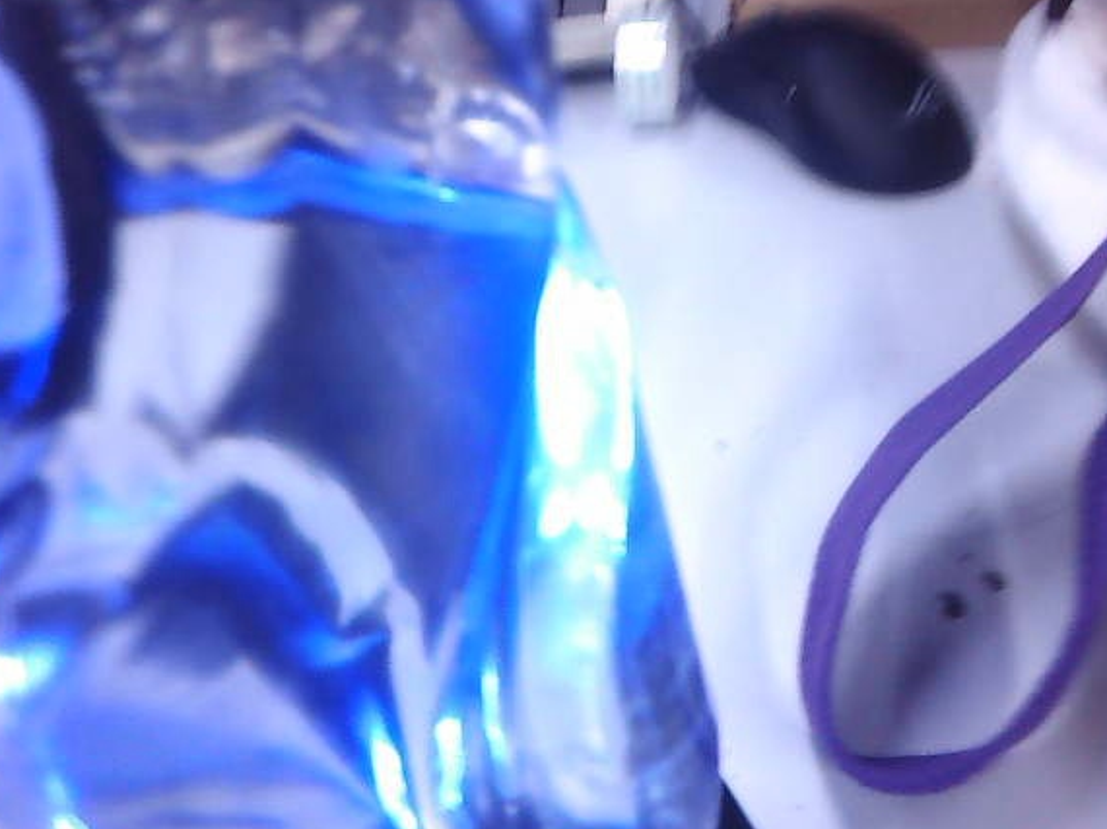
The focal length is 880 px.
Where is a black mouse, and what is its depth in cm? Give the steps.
Pixel: (847, 94)
Opposite edges: (802, 160), (888, 29)
Size in the image = sqrt((888 - 802)**2 + (160 - 29)**2) = 157 px
Actual size ~ 5.5 cm
Distance from the camera = focal length * actual size / size in the image = 880 * 5.5 / 157 = 30.8 cm
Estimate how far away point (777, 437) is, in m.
0.239
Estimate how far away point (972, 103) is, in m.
0.350
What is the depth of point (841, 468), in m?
0.227
